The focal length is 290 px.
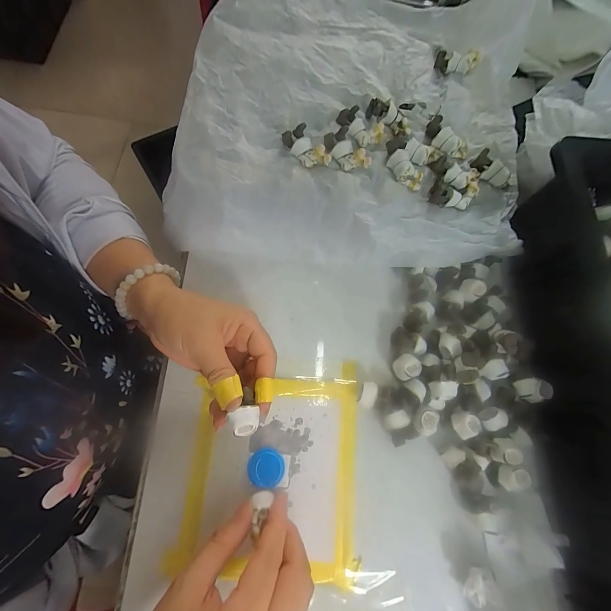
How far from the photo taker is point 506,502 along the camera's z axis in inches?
9.79

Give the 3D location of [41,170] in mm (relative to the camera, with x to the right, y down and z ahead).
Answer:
(-231, -118, 257)

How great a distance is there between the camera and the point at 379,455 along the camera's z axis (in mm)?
253

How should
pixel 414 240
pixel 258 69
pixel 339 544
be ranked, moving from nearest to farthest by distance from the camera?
pixel 339 544 < pixel 414 240 < pixel 258 69

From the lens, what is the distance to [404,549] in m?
0.24

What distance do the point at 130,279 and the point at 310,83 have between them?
0.27m

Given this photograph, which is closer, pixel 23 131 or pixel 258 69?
pixel 23 131

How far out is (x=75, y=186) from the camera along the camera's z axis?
0.27 meters

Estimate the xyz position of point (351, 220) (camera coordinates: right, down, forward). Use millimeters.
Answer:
(46, -85, 292)

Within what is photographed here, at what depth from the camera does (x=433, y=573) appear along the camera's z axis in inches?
9.34

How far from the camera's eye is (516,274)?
0.29m

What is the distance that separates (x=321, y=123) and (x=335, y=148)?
44 mm

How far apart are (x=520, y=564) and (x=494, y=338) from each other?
0.593 ft

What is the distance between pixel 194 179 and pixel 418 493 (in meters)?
0.35

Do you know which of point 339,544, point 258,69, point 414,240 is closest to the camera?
point 339,544

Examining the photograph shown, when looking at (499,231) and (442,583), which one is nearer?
(442,583)

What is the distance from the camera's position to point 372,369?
10.81 inches

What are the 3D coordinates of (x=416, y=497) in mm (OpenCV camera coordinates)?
(94, 163, 250)

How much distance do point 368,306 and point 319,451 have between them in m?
0.14

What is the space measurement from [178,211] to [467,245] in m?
0.29

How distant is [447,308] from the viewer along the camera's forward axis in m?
0.28

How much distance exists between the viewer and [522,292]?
0.29 m
